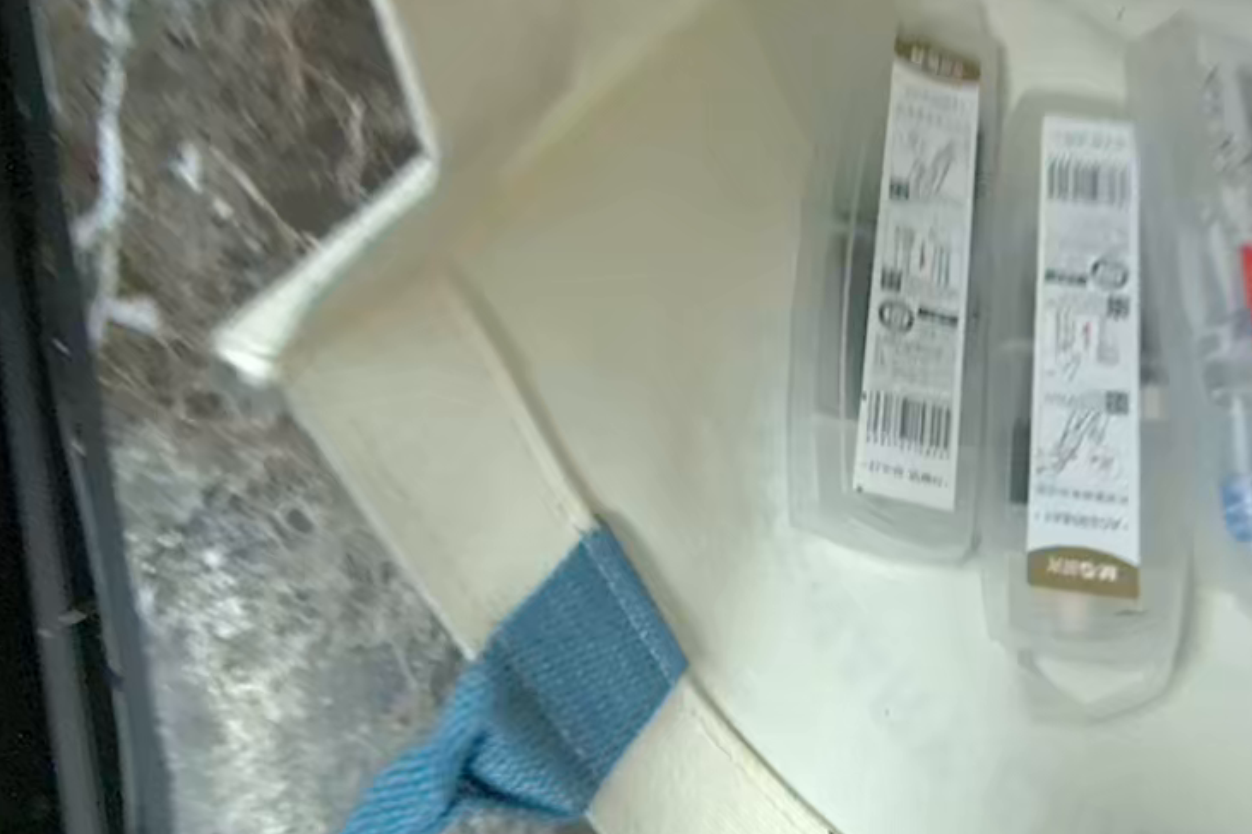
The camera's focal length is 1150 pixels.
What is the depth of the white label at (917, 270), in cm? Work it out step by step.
True size ≈ 10.4 cm
Endpoints: (904, 502), (930, 45)
Size in the image = √((930 − 904)² + (502 − 45)²) = 458 px
Distance = focal length × true size ÷ size in the image = 1150 × 10.4 ÷ 458 = 26.1 cm
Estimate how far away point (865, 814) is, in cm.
19.8
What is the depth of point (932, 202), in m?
0.262
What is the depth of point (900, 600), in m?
0.228
